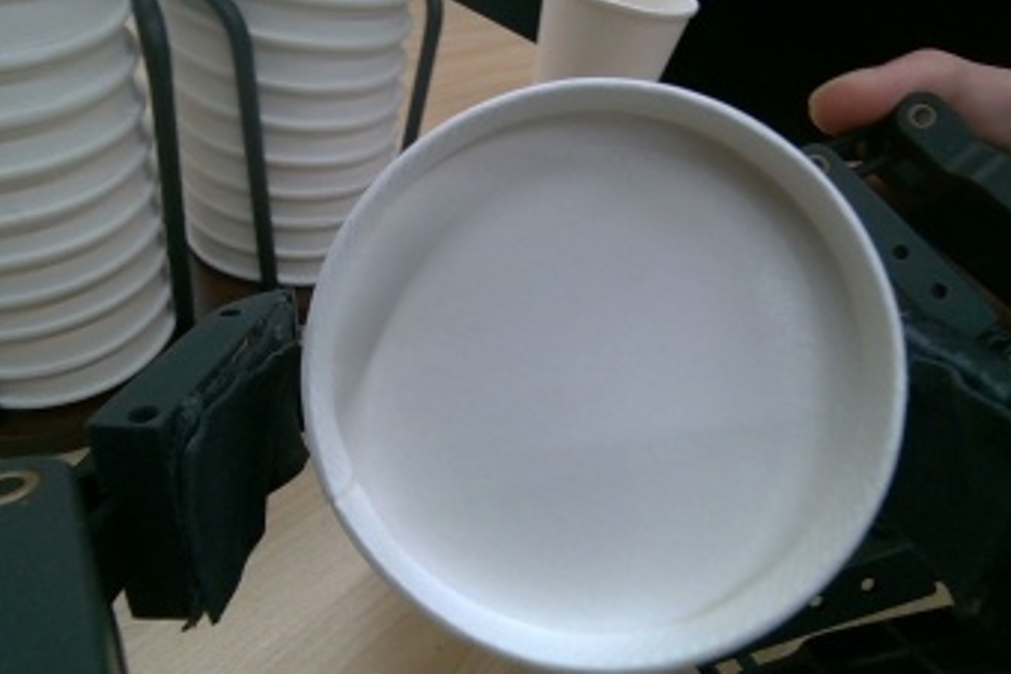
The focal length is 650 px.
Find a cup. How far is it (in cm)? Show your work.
Location: (606, 365)
Endpoints: (302, 374), (905, 374)
Apparent size = 905 - 302 = 603 px
True size ≈ 7.3 cm
Depth = focal length * true size / apparent size = 650 * 7.3 / 603 = 7.9 cm
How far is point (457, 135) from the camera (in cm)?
8.0
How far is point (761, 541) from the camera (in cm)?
8.1
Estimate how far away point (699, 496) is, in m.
0.083
